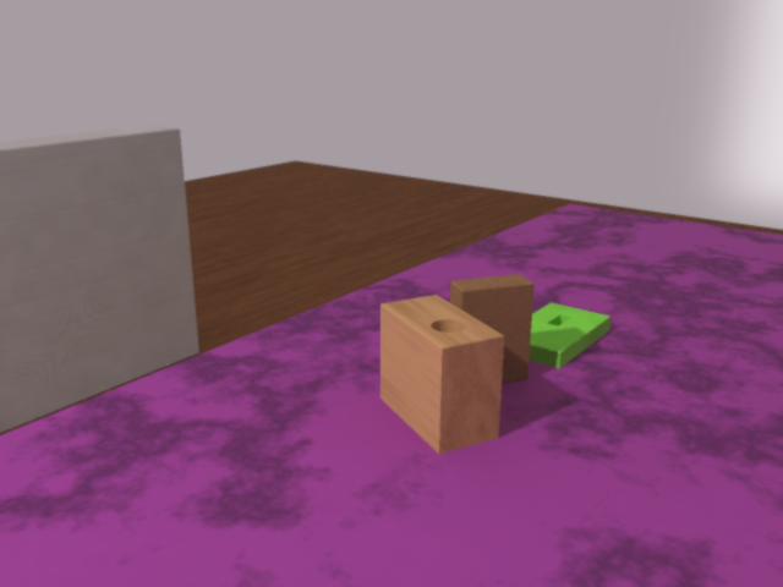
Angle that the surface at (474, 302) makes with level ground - 90°
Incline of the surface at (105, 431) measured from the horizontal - 0°
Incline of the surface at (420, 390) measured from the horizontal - 90°
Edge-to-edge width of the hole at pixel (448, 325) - 16 mm
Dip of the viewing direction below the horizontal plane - 19°
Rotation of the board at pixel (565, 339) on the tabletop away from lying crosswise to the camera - 53°
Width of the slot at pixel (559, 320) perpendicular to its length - 8 mm
